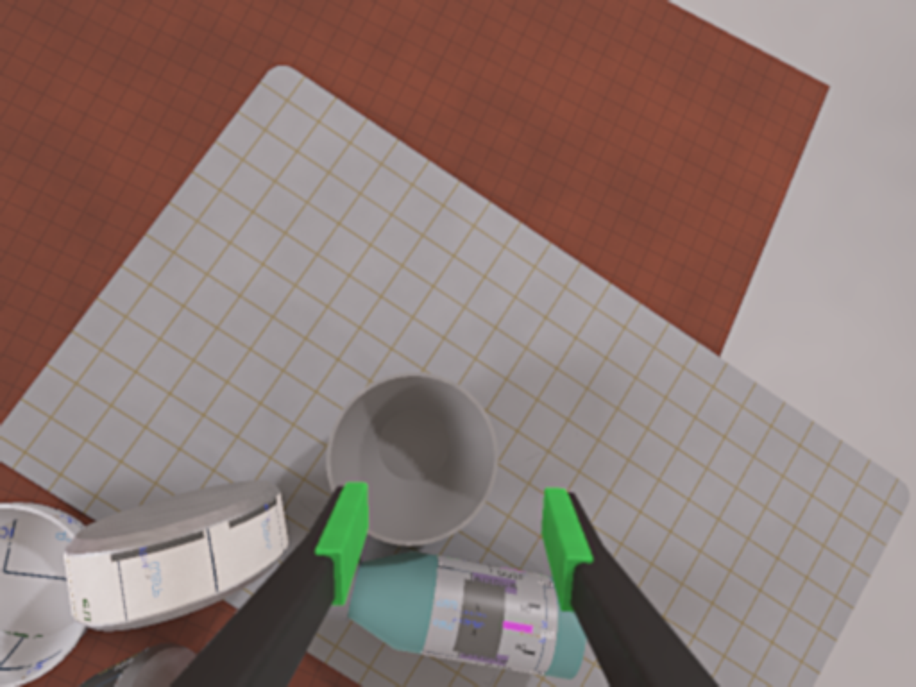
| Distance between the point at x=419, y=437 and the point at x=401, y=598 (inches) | 3 |
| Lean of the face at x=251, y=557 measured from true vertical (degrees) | 31 |
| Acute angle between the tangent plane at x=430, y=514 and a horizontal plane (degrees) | 64 |
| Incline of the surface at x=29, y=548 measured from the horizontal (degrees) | 0 |
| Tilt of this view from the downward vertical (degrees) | 6 |
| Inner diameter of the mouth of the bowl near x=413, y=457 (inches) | 3 |
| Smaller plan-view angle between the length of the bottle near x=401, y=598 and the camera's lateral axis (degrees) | 12 |
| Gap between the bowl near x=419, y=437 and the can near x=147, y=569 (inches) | 1 |
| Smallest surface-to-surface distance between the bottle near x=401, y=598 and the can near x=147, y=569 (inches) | 1 |
